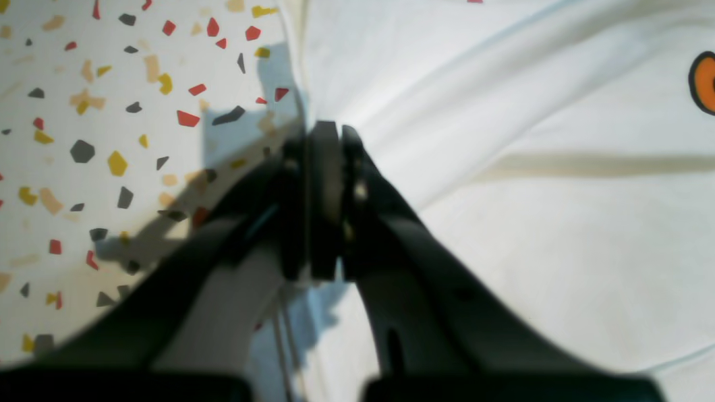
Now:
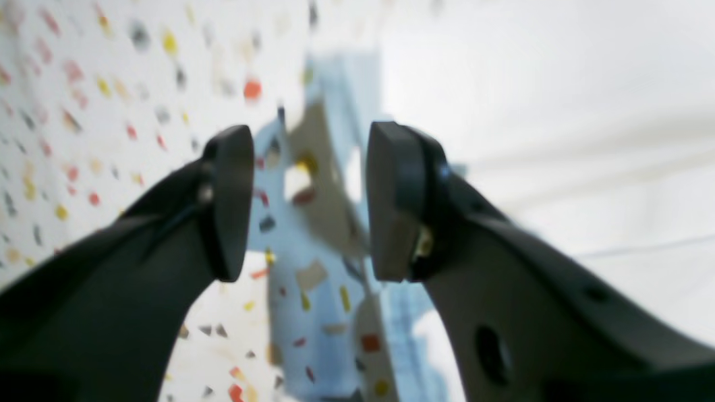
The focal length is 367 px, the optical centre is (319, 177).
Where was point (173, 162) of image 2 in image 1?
[103, 283]
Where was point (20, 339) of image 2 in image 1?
on the gripper
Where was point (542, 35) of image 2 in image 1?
[461, 198]
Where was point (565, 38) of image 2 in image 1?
[478, 203]
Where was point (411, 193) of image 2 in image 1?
moved
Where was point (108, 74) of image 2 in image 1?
[34, 180]
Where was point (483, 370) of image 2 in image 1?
on the gripper
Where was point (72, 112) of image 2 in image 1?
out of view
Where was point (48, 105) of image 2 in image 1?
out of view
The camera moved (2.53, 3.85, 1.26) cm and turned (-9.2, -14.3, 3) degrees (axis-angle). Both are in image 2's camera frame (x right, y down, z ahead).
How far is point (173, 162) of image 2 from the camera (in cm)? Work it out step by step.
Match in image 1: (103, 283)
Lens distortion: small
Without the rotation = (103, 283) rotated by (9.2, 14.3, -3) degrees = (221, 221)
Disparity in y = 221 - 162 = 59 px
Pixels from centre = 221 - 177 = 44 px
Depth = (focal length * move down - pixels from centre * move ahead) / disparity = (367 * 3.85 - 44 * 1.26) / 59 = (1412.95 - 55.44) / 59 = 1357.51 / 59 = 23.0 cm
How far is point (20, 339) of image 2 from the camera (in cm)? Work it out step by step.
Match in image 1: it moves with the camera, so can't triangulate
Estimated depth ~ 4.7 cm
